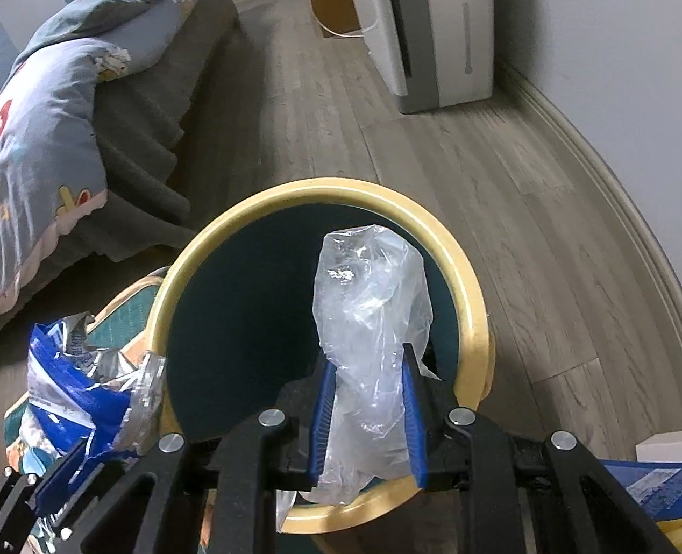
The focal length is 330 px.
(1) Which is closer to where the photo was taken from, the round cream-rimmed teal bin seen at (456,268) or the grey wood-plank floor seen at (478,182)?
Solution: the round cream-rimmed teal bin
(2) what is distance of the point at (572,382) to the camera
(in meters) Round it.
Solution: 0.36 meters
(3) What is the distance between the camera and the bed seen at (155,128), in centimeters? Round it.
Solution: 57 centimeters
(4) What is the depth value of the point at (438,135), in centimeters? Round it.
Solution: 62 centimeters
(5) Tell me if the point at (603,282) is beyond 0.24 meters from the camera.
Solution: yes
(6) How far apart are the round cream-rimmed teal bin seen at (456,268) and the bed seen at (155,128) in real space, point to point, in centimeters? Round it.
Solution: 67 centimeters
